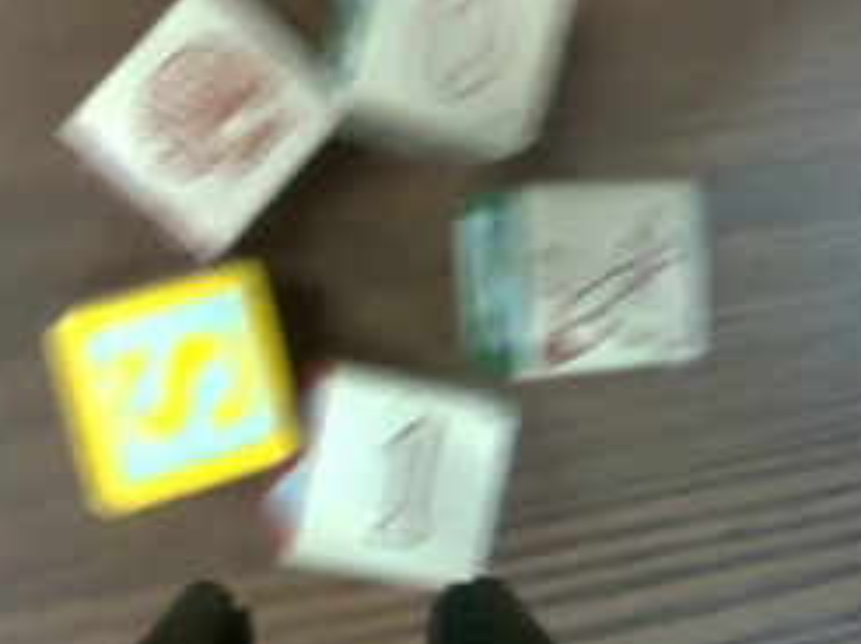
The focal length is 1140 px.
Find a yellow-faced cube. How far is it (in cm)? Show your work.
Position in the image: (169, 372)
Endpoints: (68, 418), (284, 358)
Apparent size = √((284 - 68)² + (418 - 358)²) = 224 px
Actual size ≈ 3.2 cm
Distance from the camera = focal length · actual size / apparent size = 1140 · 3.2 / 224 = 16.3 cm
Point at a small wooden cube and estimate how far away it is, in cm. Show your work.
Position in the image: (582, 267)
Endpoints: (574, 183), (590, 368)
Apparent size = √((590 - 574)² + (368 - 183)²) = 186 px
Actual size ≈ 2.9 cm
Distance from the camera = focal length · actual size / apparent size = 1140 · 2.9 / 186 = 17.8 cm
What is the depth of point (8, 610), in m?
0.19
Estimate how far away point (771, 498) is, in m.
0.22
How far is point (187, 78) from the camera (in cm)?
16.4
